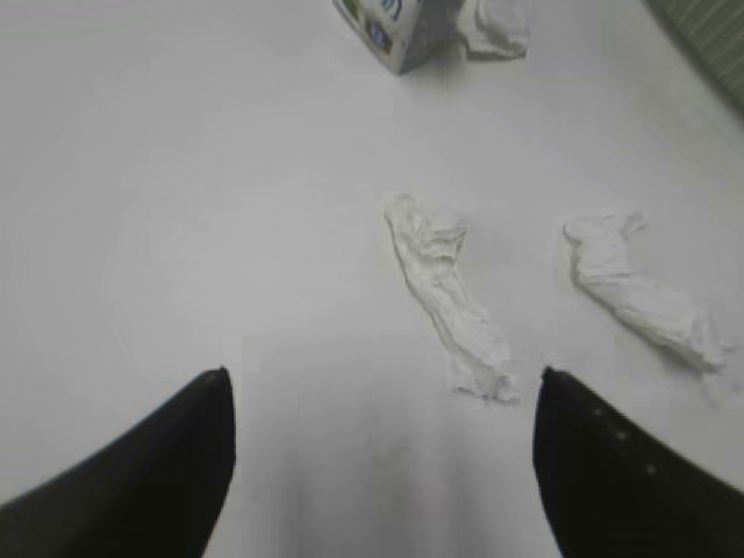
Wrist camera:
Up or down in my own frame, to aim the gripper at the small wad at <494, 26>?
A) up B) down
A
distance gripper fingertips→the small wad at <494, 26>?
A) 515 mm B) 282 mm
B
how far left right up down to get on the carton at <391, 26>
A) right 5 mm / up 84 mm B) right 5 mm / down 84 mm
A
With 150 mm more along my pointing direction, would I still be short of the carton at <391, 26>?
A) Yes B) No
A
